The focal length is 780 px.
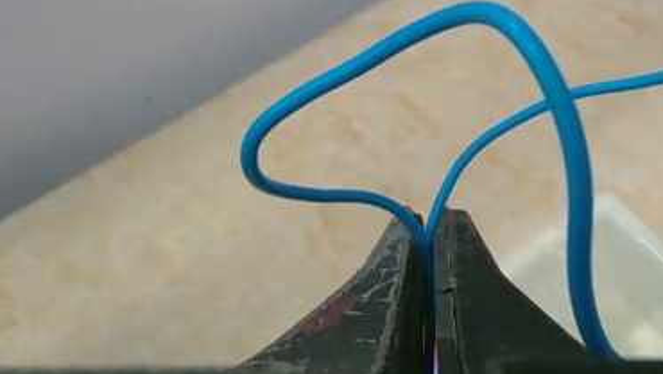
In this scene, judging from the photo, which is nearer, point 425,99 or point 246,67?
point 425,99

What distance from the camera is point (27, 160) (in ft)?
2.410

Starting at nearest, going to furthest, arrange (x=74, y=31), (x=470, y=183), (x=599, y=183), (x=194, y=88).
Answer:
1. (x=599, y=183)
2. (x=470, y=183)
3. (x=74, y=31)
4. (x=194, y=88)

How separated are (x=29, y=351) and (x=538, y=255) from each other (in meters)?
0.374

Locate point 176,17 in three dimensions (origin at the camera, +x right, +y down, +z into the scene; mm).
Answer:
(-135, -153, 712)

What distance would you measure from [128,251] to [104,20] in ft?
0.661

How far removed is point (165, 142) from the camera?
0.704m

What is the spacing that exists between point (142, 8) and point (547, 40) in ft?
1.151

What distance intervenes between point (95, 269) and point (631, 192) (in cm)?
40.2

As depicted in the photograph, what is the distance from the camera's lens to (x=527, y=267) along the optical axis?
446mm

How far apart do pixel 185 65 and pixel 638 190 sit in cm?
43.2

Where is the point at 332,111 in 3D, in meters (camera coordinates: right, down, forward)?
(0.003, -0.064, 0.659)

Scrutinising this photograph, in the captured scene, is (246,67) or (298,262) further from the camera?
(246,67)

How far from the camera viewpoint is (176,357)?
0.551m

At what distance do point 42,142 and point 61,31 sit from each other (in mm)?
108

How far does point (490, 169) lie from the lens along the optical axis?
56.3 centimetres

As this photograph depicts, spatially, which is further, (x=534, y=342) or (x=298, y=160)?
(x=298, y=160)

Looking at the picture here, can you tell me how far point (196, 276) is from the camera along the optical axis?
592mm

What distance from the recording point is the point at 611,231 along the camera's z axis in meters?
0.416

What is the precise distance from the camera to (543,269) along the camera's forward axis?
0.444 metres

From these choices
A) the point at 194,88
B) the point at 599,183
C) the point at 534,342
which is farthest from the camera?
the point at 194,88

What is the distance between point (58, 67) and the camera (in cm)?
69.3

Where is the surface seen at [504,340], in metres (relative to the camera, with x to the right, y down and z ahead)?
(0.019, 0.017, 0.083)
